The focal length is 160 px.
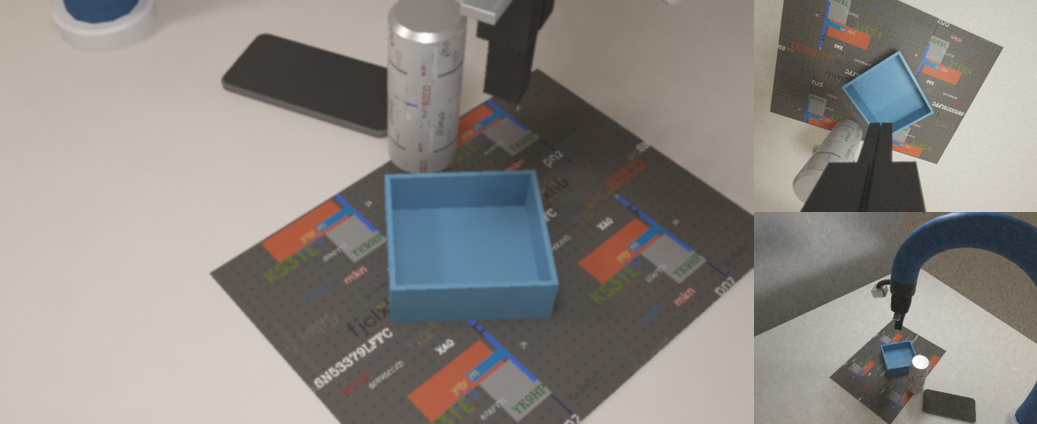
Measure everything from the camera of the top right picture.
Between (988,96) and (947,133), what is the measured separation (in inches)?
3.83

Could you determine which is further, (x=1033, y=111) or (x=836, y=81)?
(x=1033, y=111)

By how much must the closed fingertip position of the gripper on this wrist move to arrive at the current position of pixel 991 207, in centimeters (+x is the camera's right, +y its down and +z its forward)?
(23.5, 21.7, 25.4)

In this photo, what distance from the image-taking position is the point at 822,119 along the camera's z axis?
0.288 m

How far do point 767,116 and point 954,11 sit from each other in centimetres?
36.1

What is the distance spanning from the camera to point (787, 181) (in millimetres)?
338

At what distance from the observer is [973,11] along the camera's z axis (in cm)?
23.3

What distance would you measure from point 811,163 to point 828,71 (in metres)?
0.149

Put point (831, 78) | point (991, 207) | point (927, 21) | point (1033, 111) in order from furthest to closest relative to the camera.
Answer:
point (991, 207) > point (1033, 111) > point (831, 78) > point (927, 21)

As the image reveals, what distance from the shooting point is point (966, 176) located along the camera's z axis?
1.108 feet

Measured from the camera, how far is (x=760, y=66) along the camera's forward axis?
25.7 cm

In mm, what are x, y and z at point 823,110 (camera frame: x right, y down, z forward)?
(-129, 8, 282)

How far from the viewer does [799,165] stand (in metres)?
0.324

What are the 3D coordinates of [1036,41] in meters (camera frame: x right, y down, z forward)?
(0.222, -0.101, 0.248)

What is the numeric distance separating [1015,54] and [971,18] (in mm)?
96

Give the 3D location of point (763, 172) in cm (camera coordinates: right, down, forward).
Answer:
(-27.7, 14.0, 33.0)

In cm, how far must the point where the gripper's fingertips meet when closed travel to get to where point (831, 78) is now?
18.8

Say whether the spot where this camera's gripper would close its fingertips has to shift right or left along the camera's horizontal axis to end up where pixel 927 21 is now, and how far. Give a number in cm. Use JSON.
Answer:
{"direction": "right", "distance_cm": 5.7}

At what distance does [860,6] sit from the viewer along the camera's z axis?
0.228 metres

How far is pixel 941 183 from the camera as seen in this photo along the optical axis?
13.51 inches

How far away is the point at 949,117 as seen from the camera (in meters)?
0.289

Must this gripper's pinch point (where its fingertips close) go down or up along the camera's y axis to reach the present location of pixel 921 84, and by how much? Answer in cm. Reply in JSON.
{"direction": "up", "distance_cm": 5.8}

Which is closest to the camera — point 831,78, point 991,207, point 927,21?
point 927,21

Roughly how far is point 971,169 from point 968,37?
261mm

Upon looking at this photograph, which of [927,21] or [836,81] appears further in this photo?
[836,81]

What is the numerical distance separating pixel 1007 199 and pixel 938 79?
1.088ft
